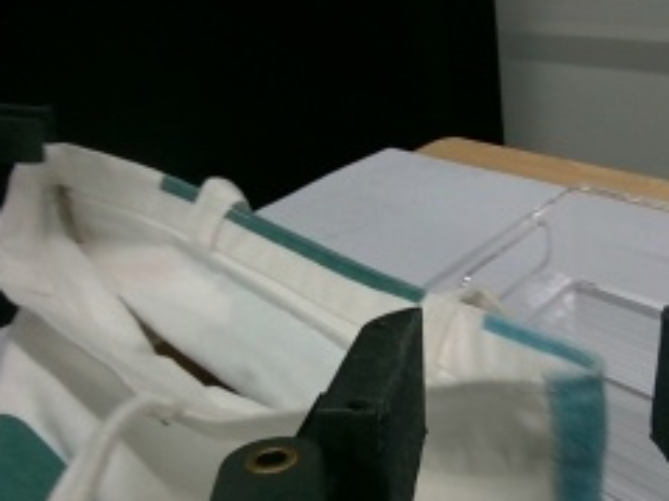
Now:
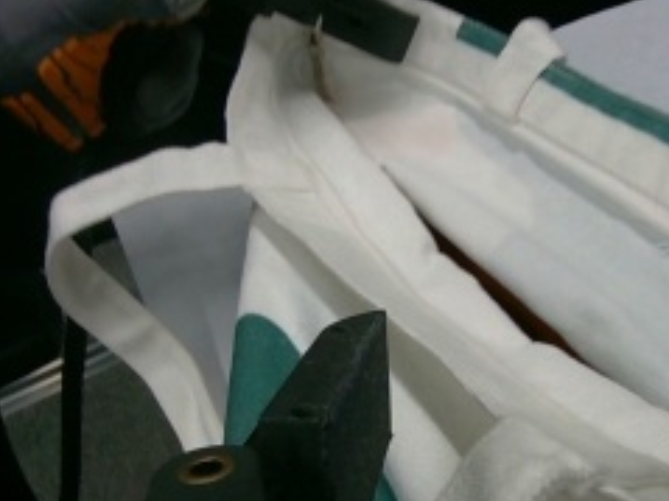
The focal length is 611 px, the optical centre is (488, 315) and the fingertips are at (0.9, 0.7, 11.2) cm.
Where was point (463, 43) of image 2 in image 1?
[166, 193]
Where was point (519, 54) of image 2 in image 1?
[209, 201]
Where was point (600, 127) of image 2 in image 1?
[268, 250]
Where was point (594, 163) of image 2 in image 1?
[266, 275]
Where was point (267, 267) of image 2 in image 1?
[13, 379]
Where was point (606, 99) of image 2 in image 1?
[270, 230]
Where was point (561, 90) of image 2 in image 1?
[241, 226]
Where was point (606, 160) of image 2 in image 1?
[273, 272]
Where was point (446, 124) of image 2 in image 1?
[166, 257]
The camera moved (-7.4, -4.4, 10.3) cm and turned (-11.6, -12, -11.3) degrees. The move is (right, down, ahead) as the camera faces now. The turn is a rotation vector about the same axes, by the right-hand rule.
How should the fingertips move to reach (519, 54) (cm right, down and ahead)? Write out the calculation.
Same point in image 1: (209, 201)
Lens distortion: small
Without the rotation = (209, 201) rotated by (11.6, 12, 11.3) degrees = (378, 38)
Disparity in x = 378 − 519 = -141 px
Pixels from centre = 378 − 488 = -110 px
Depth = (focal length × move right − pixels from centre × move ahead) / disparity = (611 × (-7.4) − (-110) × 10.3) / (-141) = (-4521.4 − (-1133)) / (-141) = -3388.4 / (-141) = 24.0 cm
Right of the camera = (x − centre x) × depth / focal length = (519 − 488) × 24.0 / 611 = 1.2 cm
Down from the camera = (y − centre y) × depth / focal length = (54 − 315) × 24.0 / 611 = -10.3 cm
From the fingertips = (right, down, depth) − fingertips = (1.2, -10.3, 24.0) − (0.9, 0.7, 11.2) = (0.3, -11.0, 12.8) cm
Is that point where the fingertips would close? no
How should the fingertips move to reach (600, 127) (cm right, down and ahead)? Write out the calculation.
Same point in image 1: (268, 250)
Lens distortion: small
Without the rotation = (268, 250) rotated by (11.6, 12, 11.3) degrees = (426, 97)
Disparity in x = 426 − 600 = -174 px
Pixels from centre = 426 − 488 = -62 px
Depth = (focal length × move right − pixels from centre × move ahead) / disparity = (611 × (-7.4) − (-62) × 10.3) / (-174) = (-4521.4 − (-638.6)) / (-174) = -3882.8 / (-174) = 22.3 cm
Right of the camera = (x − centre x) × depth / focal length = (600 − 488) × 22.3 / 611 = 4.1 cm
Down from the camera = (y − centre y) × depth / focal length = (127 − 315) × 22.3 / 611 = -6.9 cm
From the fingertips = (right, down, depth) − fingertips = (4.1, -6.9, 22.3) − (0.9, 0.7, 11.2) = (3.2, -7.6, 11.1) cm
Is that point where the fingertips would close? no
